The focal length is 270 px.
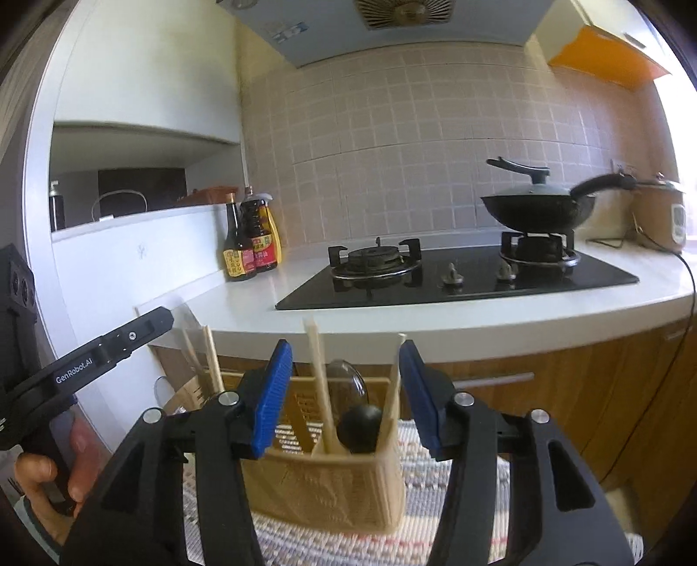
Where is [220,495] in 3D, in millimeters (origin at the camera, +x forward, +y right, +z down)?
(40, -28, 47)

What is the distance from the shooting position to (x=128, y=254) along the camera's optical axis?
46.1 centimetres

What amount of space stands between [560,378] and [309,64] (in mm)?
1166

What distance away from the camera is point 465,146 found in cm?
72.9

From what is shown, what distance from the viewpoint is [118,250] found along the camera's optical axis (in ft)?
1.416

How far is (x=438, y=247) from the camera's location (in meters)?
0.829

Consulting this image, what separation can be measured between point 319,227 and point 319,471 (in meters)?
0.867

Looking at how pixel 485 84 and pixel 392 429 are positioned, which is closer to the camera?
pixel 392 429

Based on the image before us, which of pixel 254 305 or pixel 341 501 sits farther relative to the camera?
pixel 254 305

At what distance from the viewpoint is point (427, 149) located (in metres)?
0.764

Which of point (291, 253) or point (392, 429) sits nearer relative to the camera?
point (392, 429)

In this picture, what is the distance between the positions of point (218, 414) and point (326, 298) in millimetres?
411

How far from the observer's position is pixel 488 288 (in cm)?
39.4

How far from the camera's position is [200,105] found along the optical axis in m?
0.645

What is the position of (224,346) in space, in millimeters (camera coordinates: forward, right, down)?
(413, -210, 108)

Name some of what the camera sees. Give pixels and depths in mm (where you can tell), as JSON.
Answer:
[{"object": "white counter", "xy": [244, 309], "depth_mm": 494}, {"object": "lidded black wok", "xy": [536, 209], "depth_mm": 425}, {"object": "rice cooker", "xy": [658, 218]}, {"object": "beige utensil holder", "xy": [331, 483], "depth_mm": 131}, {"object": "black gas hob", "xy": [458, 279], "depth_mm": 421}, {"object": "black round-ended utensil", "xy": [360, 427], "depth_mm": 154}]

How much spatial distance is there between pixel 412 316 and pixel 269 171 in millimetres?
817

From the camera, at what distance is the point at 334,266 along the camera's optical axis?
674 mm
